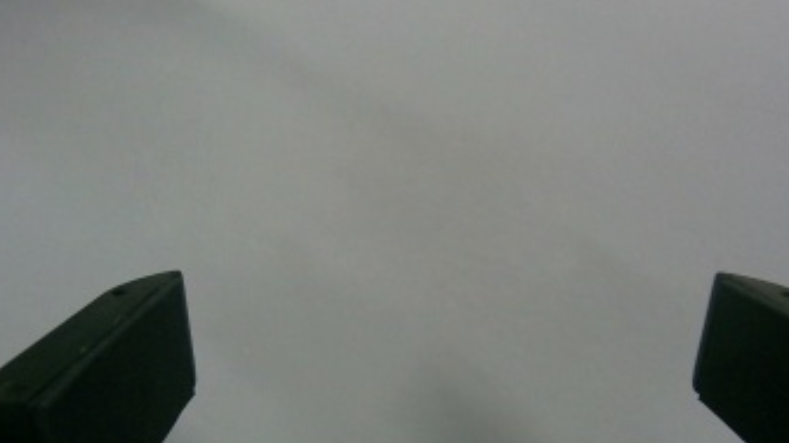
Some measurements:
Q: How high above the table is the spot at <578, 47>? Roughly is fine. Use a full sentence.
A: Measured up from the table, the spot at <578, 47> is at 0 centimeters.
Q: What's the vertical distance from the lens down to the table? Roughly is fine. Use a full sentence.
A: The camera is 16 centimeters above the table.
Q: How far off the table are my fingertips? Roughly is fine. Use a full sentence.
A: The fingertips are 5 centimeters off the table.
